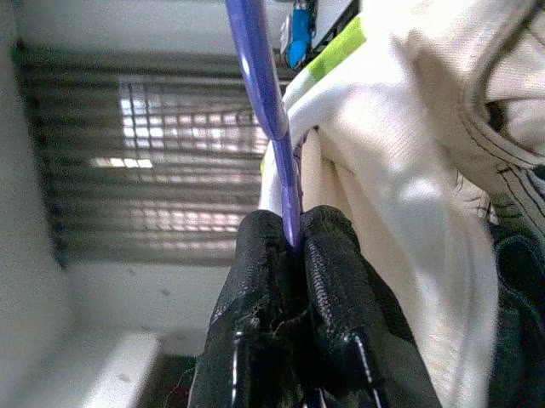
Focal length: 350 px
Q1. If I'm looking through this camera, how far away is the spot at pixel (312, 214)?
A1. Around 8.5 centimeters.

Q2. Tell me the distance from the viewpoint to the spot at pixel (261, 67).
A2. Around 6.3 centimeters.

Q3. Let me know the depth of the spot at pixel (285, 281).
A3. Around 7.0 centimeters.

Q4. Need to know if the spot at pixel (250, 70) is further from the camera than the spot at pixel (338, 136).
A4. No.

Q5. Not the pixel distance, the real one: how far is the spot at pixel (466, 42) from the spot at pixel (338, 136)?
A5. Around 6.0 centimeters.

